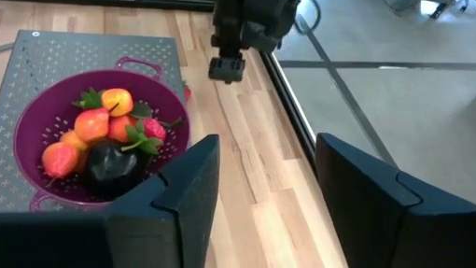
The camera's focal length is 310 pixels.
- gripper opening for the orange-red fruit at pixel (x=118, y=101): 1.1 inches
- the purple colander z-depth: 11.7 inches
